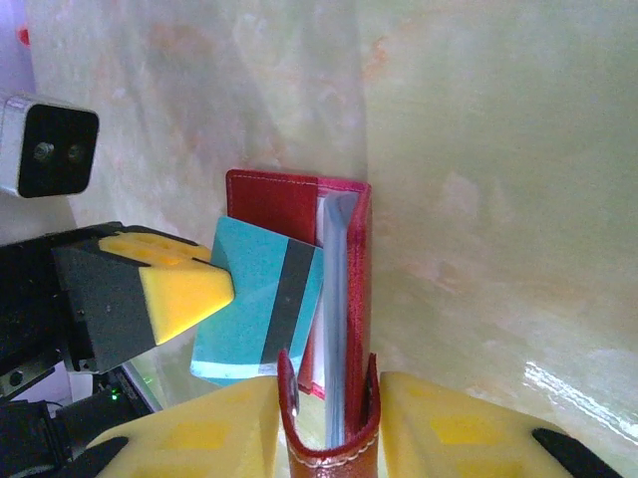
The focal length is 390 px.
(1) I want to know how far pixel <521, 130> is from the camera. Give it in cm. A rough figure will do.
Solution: 11 cm.
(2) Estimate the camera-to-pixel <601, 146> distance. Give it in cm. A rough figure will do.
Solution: 9 cm.
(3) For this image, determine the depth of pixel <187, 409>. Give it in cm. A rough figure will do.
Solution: 7 cm.
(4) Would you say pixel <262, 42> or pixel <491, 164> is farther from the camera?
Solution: Pixel <262, 42>.
